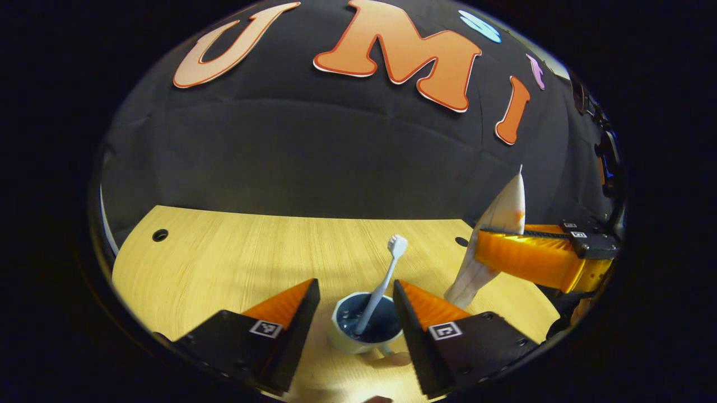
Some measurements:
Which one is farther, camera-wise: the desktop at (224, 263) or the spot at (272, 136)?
The spot at (272, 136).
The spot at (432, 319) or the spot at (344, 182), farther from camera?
The spot at (344, 182).
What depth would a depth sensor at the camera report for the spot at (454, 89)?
Approx. 0.308 meters.
